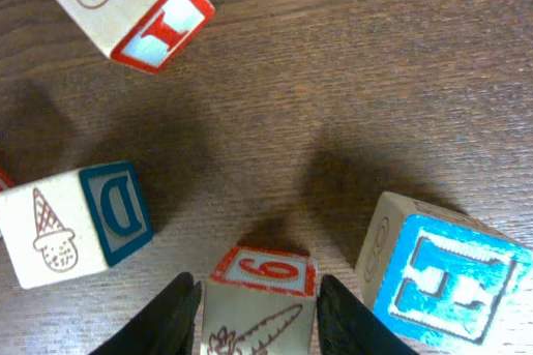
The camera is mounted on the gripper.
Lining my fingers up with the red-faced cube located at (261,283) takes a sideways move of 0.2 cm right.
The TCP, moving up or down in the tool frame to center on the red-faced cube located at (261,283), needs to go 0.6 cm up.
